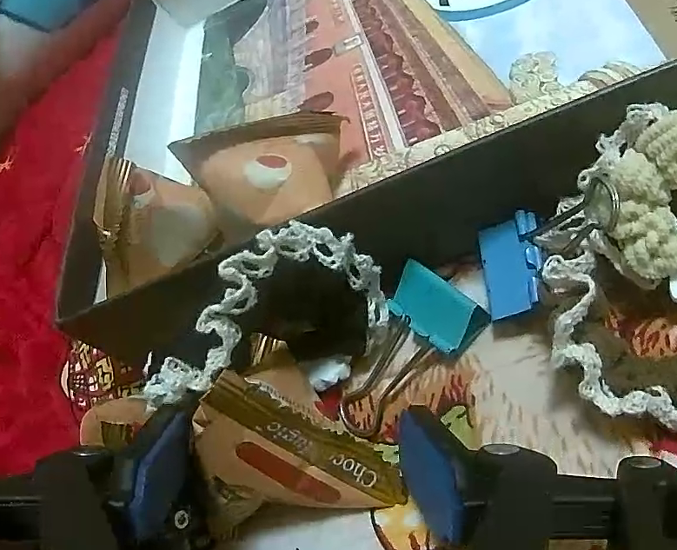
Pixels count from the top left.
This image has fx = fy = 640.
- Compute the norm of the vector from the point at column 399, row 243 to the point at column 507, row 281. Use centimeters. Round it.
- They're about 3 centimeters apart.
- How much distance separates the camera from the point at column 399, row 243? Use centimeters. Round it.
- Estimated at 17 centimeters.
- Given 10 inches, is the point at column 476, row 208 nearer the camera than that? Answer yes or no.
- Yes
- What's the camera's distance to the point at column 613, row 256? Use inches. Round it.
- Estimated at 6 inches.
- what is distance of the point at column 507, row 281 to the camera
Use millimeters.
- Its depth is about 159 millimeters.
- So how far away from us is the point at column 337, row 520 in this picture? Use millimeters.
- About 157 millimeters from the camera.
